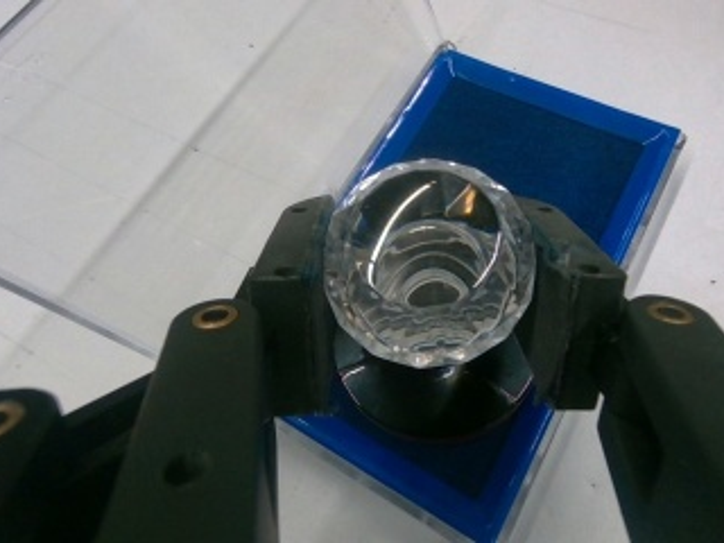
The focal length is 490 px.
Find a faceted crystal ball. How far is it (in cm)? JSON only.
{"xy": [428, 247], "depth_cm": 10.4}
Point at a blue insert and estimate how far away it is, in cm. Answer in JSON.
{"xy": [578, 154], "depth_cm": 15.2}
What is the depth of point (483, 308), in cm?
9.4
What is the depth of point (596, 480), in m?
0.130
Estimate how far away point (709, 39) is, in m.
0.181
